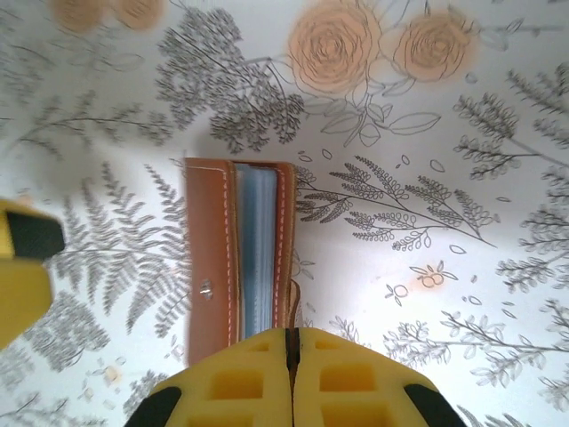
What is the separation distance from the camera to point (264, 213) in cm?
14.1

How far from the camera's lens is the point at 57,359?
0.231 meters

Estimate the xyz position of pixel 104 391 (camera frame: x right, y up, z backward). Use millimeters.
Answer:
(-118, -116, -222)

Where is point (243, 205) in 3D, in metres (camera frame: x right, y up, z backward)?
(-0.018, 0.003, -0.139)

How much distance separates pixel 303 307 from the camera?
174 mm

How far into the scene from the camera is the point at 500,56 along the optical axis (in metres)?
0.135

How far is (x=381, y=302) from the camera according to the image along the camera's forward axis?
16.2cm

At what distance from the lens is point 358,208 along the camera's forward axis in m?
0.159

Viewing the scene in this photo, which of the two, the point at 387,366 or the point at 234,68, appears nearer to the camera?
the point at 387,366

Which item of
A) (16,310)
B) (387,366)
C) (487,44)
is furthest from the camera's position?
(487,44)

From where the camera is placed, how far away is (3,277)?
9.2 centimetres

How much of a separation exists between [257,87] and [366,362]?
0.135 m

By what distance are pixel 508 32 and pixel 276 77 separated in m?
0.095

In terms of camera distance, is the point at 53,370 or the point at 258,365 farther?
the point at 53,370

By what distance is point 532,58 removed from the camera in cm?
13.2

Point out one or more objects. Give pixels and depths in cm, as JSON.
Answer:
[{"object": "brown card holder", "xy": [234, 259], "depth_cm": 14.2}]

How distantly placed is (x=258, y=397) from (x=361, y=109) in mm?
124

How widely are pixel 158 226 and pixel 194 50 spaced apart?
9.4 cm
